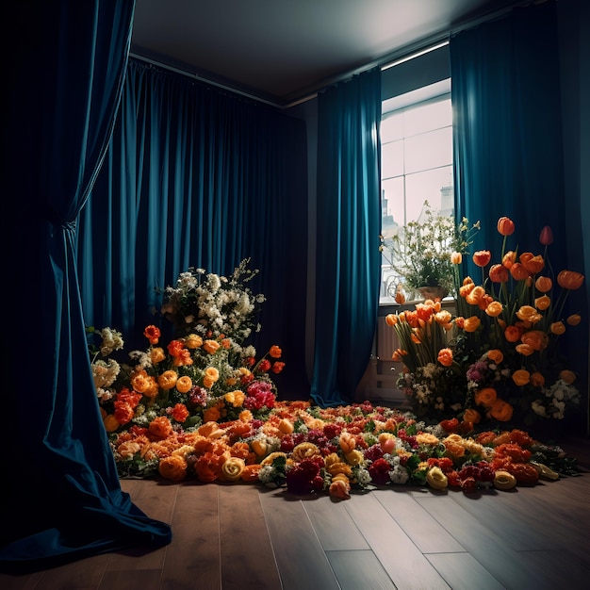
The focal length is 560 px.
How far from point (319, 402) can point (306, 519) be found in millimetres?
2498

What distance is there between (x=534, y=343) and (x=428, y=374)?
649 mm

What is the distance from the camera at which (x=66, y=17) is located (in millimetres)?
1836

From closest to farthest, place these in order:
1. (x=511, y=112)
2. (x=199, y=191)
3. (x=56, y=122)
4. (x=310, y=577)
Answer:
(x=310, y=577)
(x=56, y=122)
(x=511, y=112)
(x=199, y=191)

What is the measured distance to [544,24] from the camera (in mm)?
3541

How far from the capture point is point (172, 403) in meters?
3.41

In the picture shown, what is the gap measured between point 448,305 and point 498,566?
2602 millimetres

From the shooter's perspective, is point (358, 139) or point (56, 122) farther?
point (358, 139)

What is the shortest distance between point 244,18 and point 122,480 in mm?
3098

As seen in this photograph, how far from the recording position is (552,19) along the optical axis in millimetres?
3531

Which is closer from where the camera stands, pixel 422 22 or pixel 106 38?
pixel 106 38

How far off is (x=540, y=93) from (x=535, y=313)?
58.1 inches

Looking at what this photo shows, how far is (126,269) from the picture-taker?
389 centimetres

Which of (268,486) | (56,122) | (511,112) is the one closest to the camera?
(56,122)

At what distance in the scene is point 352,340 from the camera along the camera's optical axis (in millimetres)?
4473

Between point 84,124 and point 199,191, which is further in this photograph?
point 199,191

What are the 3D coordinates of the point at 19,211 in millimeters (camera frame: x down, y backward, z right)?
(-269, -1807, -890)

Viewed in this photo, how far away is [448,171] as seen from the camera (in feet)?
14.4

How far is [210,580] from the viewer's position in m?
1.38

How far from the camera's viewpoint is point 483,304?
319 cm

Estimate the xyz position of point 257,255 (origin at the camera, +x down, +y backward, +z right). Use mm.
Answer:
(-340, -4867, -324)

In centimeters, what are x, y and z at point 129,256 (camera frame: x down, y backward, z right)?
(-27, -392, -116)

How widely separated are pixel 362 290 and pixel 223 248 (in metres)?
1.18
